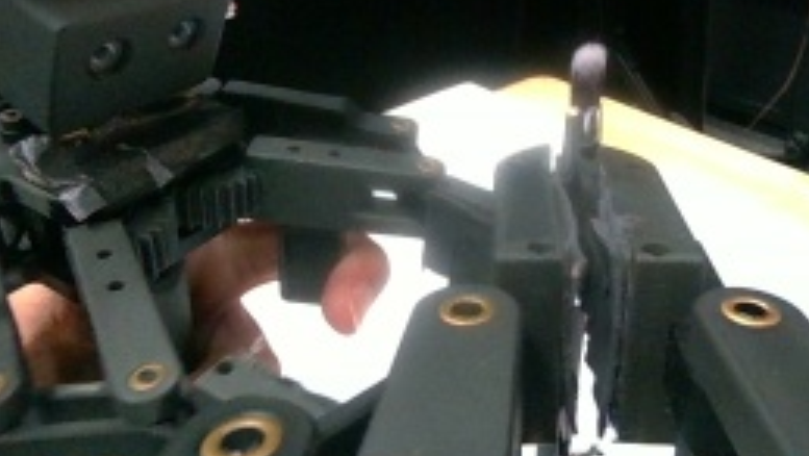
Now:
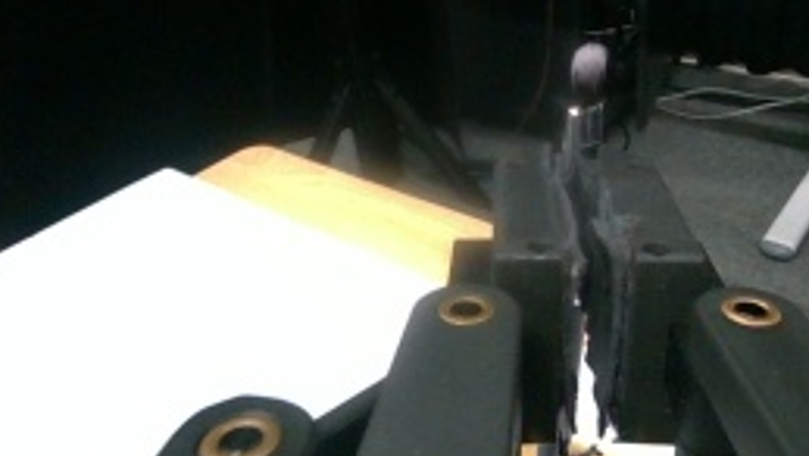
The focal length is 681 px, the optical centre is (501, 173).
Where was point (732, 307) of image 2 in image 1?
on the gripper
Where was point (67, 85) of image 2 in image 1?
[358, 22]
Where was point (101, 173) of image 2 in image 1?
[371, 104]
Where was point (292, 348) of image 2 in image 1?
hidden
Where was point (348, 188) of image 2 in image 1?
[638, 119]
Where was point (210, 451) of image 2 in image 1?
on the gripper
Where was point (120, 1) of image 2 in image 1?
out of view
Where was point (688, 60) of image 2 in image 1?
out of view
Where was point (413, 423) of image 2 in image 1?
on the gripper
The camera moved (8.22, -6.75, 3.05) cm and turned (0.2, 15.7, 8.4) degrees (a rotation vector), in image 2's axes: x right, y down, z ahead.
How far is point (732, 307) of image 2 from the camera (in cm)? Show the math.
Same point in image 1: it moves with the camera, so can't triangulate
Estimated depth ≈ 7.3 cm
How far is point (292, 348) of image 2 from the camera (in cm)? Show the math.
Same point in image 1: hidden, so can't triangulate
Estimated depth ≈ 42.3 cm
